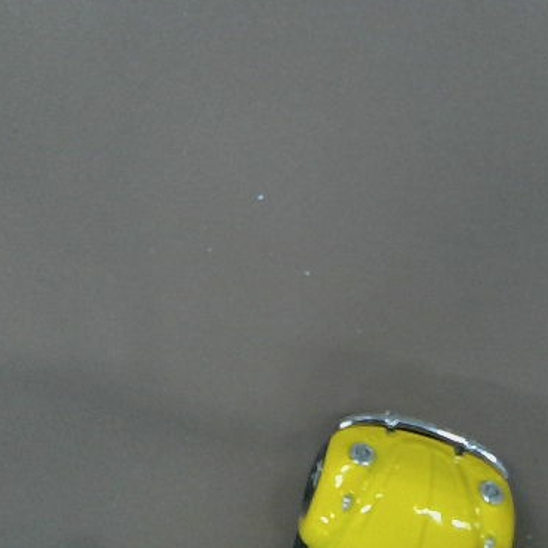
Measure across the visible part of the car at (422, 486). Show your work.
Actual span ≈ 4.8 cm
Edges: (305, 486), (508, 486)
Span in pixels = 508 - 305 = 203 px
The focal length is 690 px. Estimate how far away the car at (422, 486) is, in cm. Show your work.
Distance from the camera = focal length * actual span / span in pixels = 690 * 4.8 / 203 = 16.3 cm
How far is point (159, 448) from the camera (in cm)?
18.0
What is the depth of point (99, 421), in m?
0.179
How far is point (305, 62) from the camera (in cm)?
17.3
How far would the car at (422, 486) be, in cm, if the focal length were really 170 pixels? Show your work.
Distance from the camera = focal length * actual span / span in pixels = 170 * 4.8 / 203 = 4.0 cm
